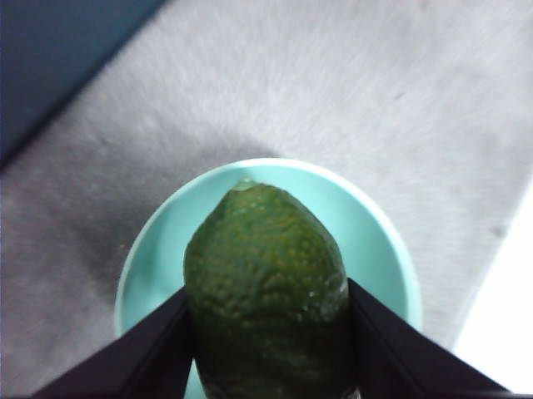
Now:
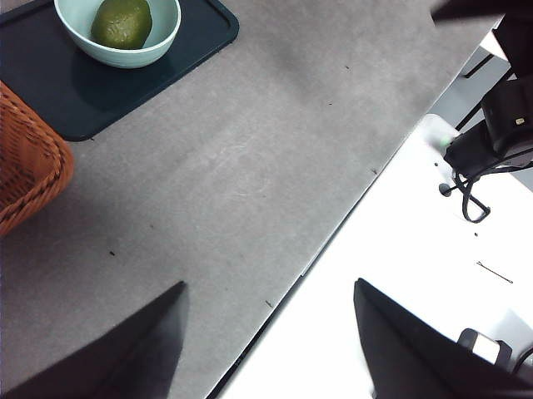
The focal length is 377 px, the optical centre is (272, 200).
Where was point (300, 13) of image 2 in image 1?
out of view
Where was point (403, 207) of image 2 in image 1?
out of view
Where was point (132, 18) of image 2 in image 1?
out of view
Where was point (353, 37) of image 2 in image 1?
out of view
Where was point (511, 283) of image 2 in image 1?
out of view
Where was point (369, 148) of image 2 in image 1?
[483, 182]
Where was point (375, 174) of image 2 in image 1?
[499, 238]
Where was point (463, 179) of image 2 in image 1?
out of view
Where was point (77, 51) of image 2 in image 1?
out of view
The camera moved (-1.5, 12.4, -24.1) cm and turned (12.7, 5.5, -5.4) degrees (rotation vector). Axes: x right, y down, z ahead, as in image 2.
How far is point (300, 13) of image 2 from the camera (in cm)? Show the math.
Match in image 1: out of view, so can't triangulate
Depth by eye ≈ 54.5 cm
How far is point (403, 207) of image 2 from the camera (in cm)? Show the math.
Match in image 1: out of view, so can't triangulate
Depth by eye ≈ 48.0 cm
